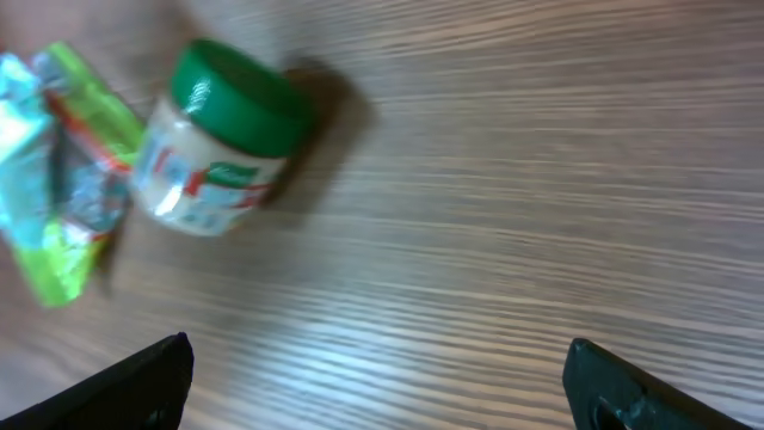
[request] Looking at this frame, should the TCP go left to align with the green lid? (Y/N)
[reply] Y
